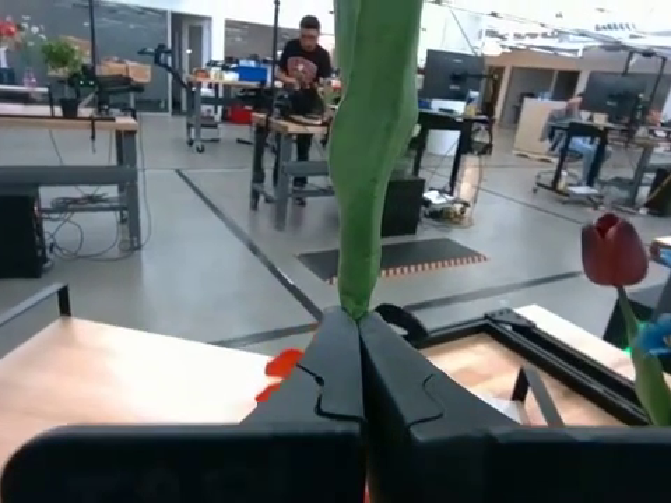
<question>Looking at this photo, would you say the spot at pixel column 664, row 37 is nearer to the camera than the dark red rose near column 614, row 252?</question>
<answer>no</answer>
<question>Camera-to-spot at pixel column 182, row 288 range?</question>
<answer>2.59 m from the camera.</answer>
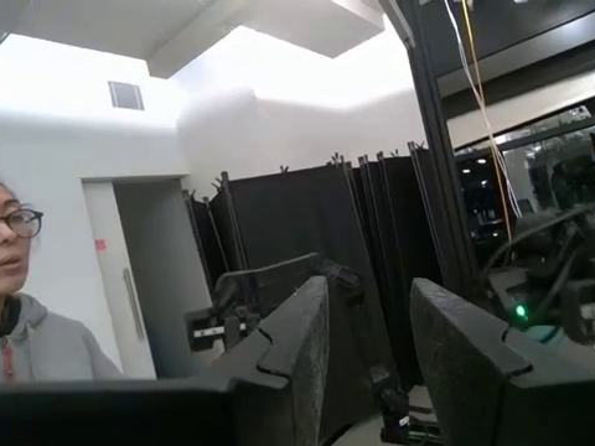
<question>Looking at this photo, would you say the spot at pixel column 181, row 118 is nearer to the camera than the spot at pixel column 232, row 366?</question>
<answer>no</answer>
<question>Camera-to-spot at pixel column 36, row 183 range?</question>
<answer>2.87 m from the camera.</answer>
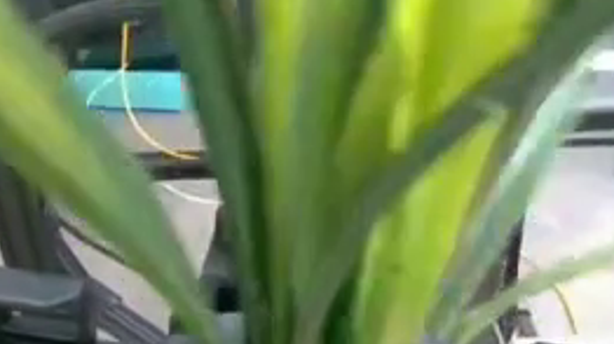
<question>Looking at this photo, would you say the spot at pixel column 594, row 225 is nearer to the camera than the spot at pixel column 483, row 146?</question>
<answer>no</answer>
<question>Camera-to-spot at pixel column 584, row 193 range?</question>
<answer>2.74 m from the camera.</answer>
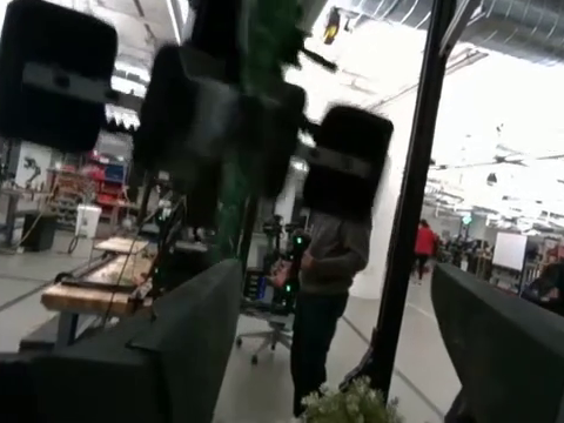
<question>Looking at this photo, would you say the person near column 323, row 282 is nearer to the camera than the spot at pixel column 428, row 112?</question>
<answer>no</answer>
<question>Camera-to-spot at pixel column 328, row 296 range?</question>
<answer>1.92 m from the camera.</answer>
